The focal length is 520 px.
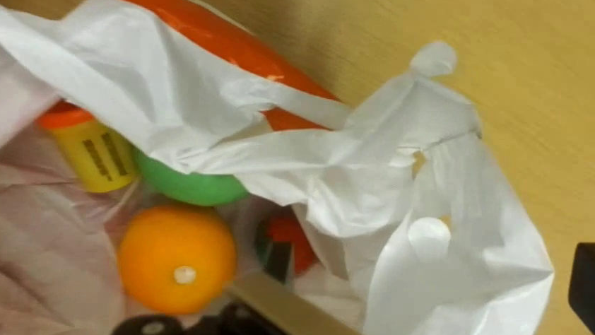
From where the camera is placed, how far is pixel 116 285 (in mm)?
348

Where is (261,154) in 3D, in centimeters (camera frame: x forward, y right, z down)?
(24.0, -1.6, -0.6)

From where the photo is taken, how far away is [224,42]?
0.796 ft

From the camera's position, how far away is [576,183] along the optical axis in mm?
450

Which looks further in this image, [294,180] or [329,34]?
[329,34]

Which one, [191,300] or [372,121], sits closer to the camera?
[372,121]

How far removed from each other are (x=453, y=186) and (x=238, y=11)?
0.620 feet

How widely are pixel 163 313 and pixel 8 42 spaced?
19.1 cm

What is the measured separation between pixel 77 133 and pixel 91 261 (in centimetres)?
9.7

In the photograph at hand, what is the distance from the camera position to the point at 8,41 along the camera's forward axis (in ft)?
0.722

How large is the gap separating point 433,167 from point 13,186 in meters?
0.256

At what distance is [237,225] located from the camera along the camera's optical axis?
0.377 metres

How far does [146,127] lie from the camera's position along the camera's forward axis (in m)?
0.234

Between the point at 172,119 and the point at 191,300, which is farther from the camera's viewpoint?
the point at 191,300

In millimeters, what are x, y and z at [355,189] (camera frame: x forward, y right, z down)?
(248, 28, 10)

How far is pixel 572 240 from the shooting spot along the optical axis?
0.469m

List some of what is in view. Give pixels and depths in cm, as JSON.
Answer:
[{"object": "yellow tub", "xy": [97, 155], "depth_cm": 30.7}, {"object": "orange", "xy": [177, 258], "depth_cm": 32.4}]

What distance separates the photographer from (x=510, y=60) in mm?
399
